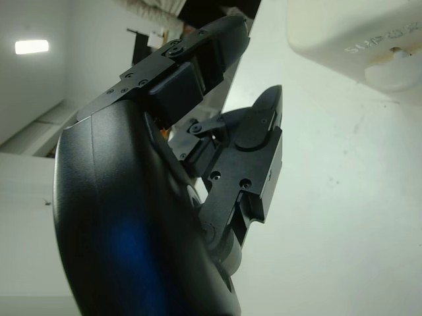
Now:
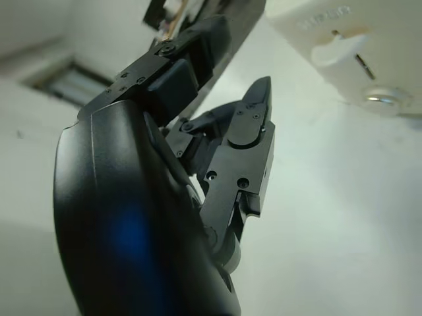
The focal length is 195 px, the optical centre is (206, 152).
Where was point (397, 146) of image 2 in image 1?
out of view
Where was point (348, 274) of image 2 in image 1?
out of view
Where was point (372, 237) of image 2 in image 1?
out of view
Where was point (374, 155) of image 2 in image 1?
out of view
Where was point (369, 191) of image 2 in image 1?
out of view
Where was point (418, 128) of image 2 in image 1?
out of view
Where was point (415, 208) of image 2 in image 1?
out of view
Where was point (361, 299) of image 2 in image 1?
out of view
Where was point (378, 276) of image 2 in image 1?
out of view
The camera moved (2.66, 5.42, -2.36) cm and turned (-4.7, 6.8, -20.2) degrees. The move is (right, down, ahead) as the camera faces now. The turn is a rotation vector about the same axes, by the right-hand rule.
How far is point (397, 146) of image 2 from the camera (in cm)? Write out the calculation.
Match in image 1: out of view, so can't triangulate
Depth ≈ 18.9 cm
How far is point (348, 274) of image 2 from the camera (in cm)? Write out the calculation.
Match in image 1: out of view, so can't triangulate
Depth ≈ 18.8 cm
